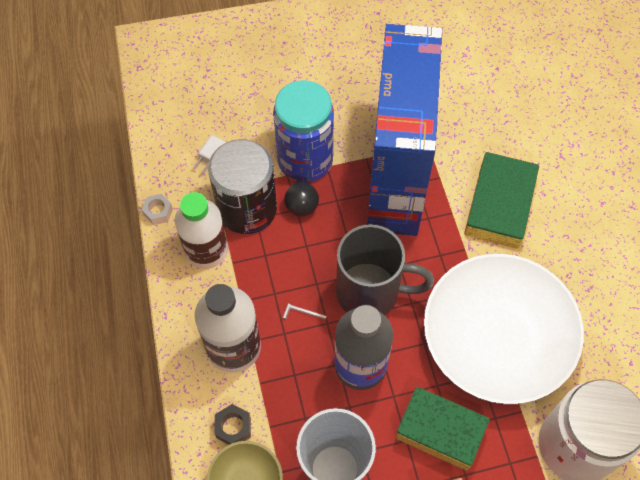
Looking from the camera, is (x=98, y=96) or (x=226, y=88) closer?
(x=226, y=88)

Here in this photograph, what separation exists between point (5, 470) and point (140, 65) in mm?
811

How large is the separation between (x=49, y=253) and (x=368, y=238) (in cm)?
95.8

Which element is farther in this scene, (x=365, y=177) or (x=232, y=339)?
(x=365, y=177)

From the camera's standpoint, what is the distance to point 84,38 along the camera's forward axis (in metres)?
2.013

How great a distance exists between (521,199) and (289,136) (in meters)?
0.293

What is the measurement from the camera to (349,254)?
1.055 m

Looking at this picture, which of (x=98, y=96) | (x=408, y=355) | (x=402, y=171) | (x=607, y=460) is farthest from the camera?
(x=98, y=96)

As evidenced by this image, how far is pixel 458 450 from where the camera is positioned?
0.975m

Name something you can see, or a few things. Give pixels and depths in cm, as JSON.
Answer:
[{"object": "bottle", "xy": [228, 328], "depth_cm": 94.0}]

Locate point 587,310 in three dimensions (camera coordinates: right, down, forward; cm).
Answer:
(31.7, 8.3, 107.7)

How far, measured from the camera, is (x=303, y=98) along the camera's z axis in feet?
3.445

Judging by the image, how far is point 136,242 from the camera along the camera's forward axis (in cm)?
180.0

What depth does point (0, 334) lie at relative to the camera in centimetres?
171.9

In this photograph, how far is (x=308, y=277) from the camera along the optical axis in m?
1.096

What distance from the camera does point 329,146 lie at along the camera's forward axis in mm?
1100

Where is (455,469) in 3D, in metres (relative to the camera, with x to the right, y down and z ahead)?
(0.149, 0.252, 0.997)
